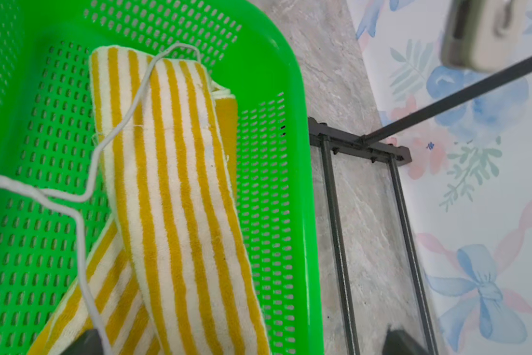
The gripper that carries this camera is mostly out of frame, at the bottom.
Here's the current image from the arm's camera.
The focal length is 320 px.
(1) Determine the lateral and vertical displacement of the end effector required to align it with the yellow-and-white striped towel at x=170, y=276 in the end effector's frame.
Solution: Left by 56 millimetres, down by 72 millimetres
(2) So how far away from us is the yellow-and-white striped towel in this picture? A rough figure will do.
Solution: 217 millimetres
